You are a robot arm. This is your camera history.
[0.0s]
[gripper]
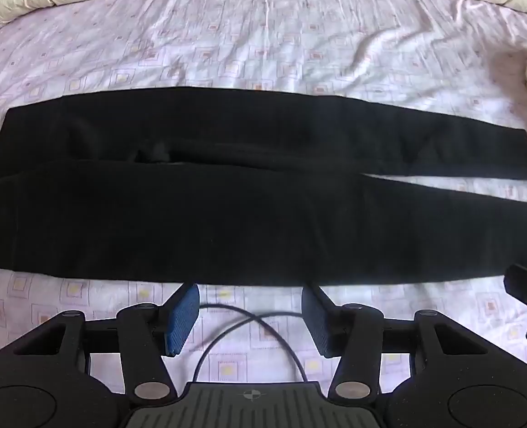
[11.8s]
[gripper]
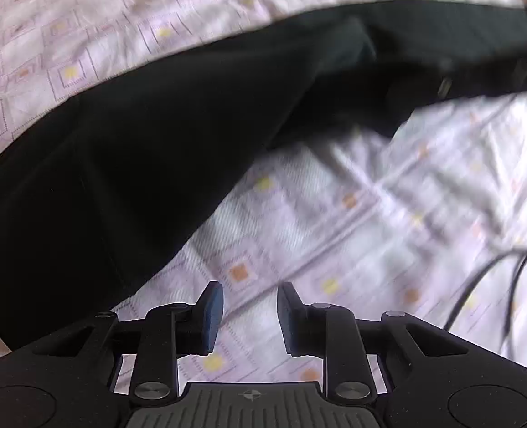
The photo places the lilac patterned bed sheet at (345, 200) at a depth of 0.228 meters.
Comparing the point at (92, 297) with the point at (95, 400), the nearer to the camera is the point at (95, 400).
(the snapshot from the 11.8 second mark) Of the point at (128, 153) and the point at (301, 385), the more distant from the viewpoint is the point at (128, 153).
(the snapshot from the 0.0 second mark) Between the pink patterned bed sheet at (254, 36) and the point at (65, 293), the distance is 0.477 meters.
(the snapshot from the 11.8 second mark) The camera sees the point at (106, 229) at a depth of 0.169 meters.
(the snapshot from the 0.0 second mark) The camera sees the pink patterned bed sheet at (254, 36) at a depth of 0.513 meters.
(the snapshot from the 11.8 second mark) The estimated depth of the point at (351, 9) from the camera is 0.290 meters.
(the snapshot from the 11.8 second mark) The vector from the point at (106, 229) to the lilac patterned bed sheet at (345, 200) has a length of 0.154 meters.
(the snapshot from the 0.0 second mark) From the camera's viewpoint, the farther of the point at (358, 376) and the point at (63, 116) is the point at (63, 116).
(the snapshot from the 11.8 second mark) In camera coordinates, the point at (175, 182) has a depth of 0.181 meters.
